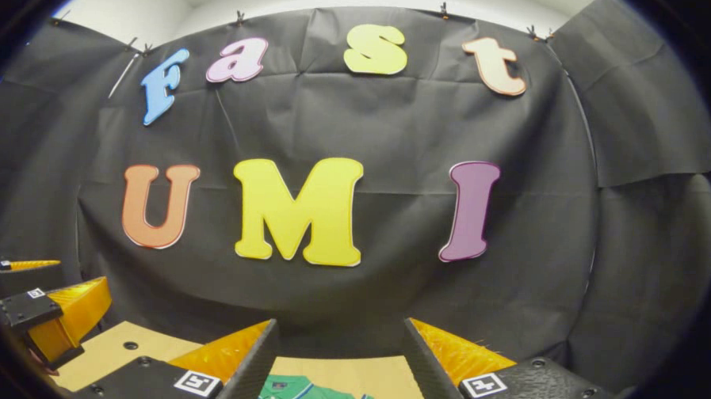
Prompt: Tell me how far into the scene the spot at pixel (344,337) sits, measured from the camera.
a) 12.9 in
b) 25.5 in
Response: b)

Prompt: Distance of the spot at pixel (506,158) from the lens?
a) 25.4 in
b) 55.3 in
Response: a)

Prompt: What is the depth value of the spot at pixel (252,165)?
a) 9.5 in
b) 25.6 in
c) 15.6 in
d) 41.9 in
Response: b)

